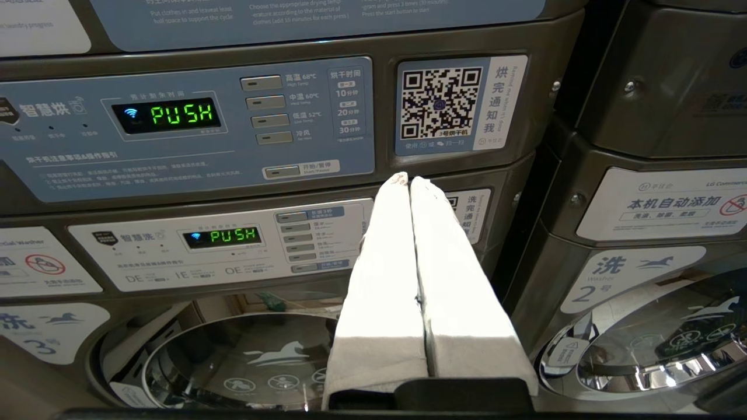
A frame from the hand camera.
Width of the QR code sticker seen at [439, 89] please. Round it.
6 cm.
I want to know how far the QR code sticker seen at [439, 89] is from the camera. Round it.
30 cm.
